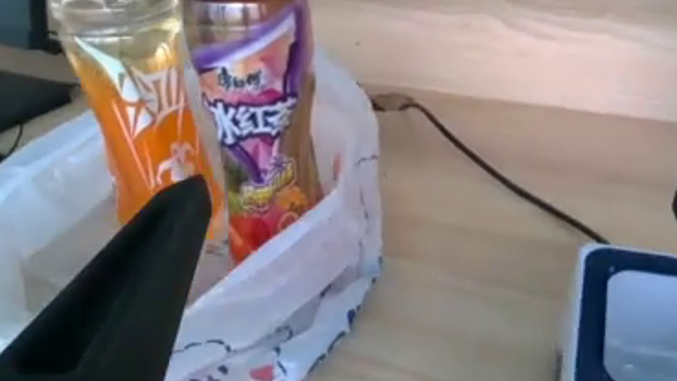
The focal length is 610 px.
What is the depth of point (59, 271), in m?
0.384
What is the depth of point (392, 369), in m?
0.329
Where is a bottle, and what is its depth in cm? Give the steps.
Location: (247, 15)
Opposite edges: (202, 86), (312, 65)
Size in the image = √((312 - 202)² + (86 - 65)²) = 112 px
Actual size ≈ 5.7 cm
Distance from the camera = focal length · actual size / size in the image = 610 · 5.7 / 112 = 31.0 cm
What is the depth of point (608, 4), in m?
0.529
